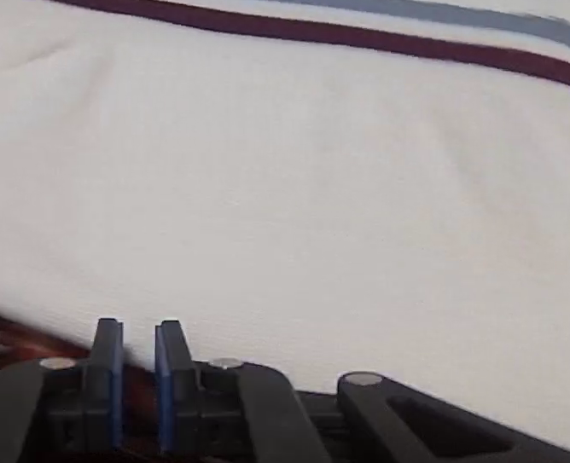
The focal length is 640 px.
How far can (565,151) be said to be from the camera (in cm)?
21.6

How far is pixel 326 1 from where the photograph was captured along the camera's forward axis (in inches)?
10.48

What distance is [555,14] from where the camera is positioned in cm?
26.5

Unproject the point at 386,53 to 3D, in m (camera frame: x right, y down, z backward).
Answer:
(0.042, -0.069, -0.243)

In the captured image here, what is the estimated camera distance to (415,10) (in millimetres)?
263

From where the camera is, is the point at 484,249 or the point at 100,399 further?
the point at 484,249

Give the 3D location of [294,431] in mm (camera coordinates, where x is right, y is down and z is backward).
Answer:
(2, 25, -77)

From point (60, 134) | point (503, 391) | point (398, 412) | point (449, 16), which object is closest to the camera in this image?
point (398, 412)

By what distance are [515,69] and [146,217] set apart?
15.6 centimetres

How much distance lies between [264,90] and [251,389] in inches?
6.24

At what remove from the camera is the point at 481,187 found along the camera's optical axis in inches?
8.16

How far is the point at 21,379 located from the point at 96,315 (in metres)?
0.098

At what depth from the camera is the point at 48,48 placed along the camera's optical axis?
0.245 m

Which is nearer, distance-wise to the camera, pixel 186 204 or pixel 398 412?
pixel 398 412

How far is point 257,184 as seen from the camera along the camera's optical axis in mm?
207

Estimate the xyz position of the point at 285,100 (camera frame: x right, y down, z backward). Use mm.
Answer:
(1, -47, -229)

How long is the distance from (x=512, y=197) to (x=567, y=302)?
41mm

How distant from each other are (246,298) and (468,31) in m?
0.152

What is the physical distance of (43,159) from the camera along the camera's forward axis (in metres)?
0.212

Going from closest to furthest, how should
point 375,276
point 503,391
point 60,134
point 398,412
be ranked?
1. point 398,412
2. point 503,391
3. point 375,276
4. point 60,134

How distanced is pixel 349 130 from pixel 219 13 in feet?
0.280

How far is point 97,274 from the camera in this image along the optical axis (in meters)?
0.188
